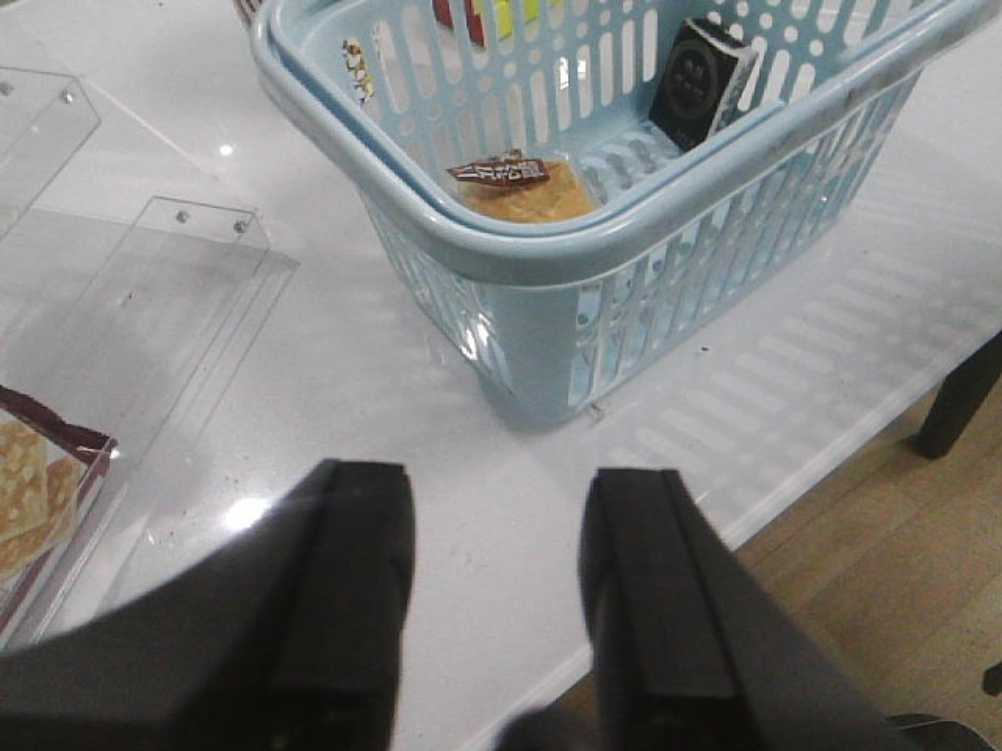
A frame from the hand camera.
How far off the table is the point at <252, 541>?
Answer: It's 292 millimetres up.
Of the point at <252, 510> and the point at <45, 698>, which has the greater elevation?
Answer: It's the point at <45, 698>.
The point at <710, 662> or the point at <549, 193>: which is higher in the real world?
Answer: The point at <710, 662> is higher.
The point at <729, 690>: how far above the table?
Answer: Its height is 299 millimetres.
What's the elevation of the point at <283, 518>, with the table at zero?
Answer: It's 287 millimetres up.
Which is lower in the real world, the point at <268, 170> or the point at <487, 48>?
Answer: The point at <268, 170> is lower.
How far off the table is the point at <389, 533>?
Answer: Its height is 286 millimetres.
